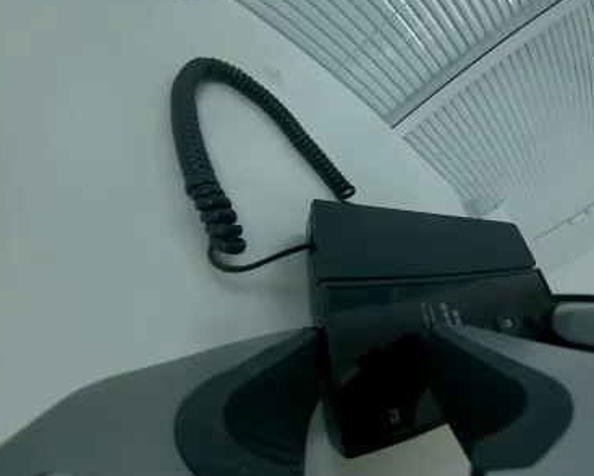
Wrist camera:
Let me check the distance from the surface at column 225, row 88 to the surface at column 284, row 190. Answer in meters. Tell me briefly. About 0.097 m.
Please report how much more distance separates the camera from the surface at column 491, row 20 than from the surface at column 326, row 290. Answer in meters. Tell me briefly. Depth difference is 0.141 m.
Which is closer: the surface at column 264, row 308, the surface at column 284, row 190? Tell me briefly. The closer one is the surface at column 264, row 308.
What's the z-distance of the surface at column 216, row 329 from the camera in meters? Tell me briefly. Looks like 0.105 m.
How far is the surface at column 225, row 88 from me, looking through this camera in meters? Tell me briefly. Roughly 0.175 m.
